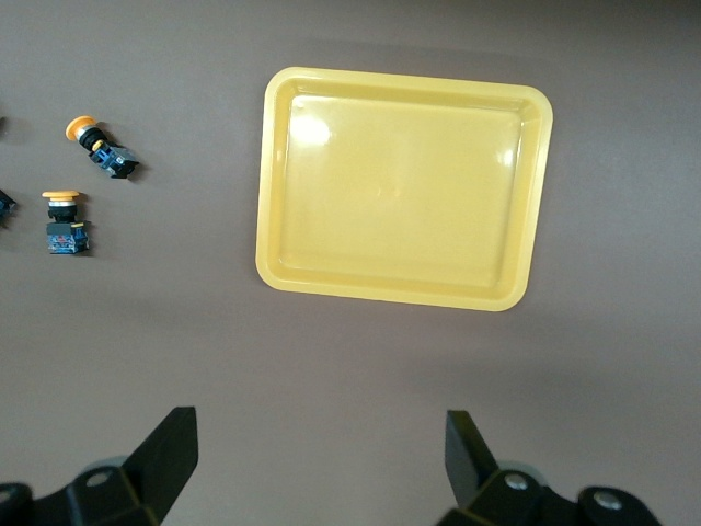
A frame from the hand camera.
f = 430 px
### From the camera, how far is the yellow tray at column 403, row 186 in metres?
~0.530 meters

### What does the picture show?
A gripper's two black fingers reach over a grey surface holding a yellow tray and a few small black and blue objects, two of them with orange tops.

### Compute the depth of the point at column 62, row 223 in camera coordinates. Use metres.
~0.535 meters

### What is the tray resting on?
A plain grey surface

### What is the true 3D distance from point column 444, row 286 to the yellow tray at column 403, row 186 in metres?
~0.137 meters

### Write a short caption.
An empty yellow tray and small orange-topped parts on a grey surface.

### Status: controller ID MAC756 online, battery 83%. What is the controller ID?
The controller ID is MAC756.

